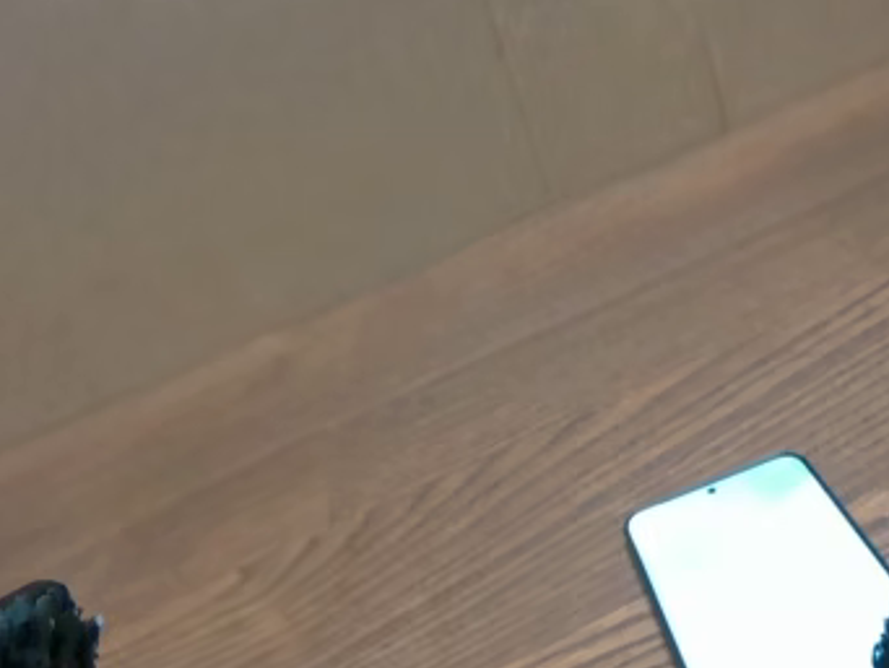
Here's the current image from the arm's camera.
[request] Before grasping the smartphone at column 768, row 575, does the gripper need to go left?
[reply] no
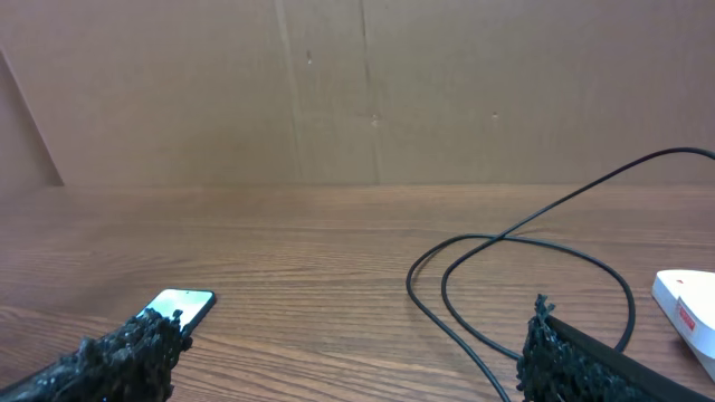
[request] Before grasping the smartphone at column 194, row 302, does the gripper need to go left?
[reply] yes
